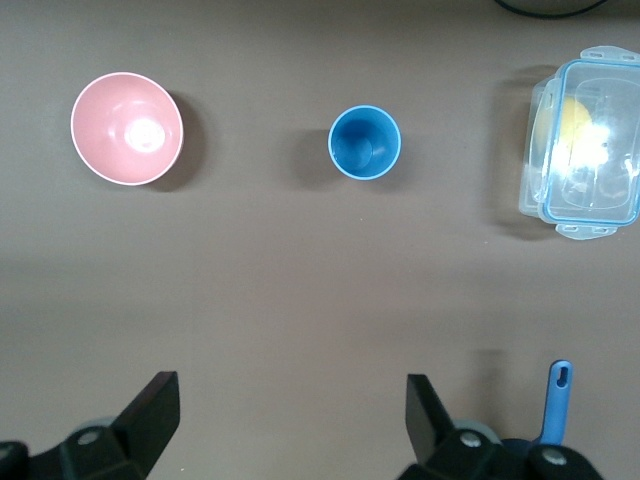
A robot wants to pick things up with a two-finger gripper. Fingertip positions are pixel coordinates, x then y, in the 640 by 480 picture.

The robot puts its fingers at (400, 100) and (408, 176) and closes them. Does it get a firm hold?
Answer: No

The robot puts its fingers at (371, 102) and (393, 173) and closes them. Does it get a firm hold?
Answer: Yes

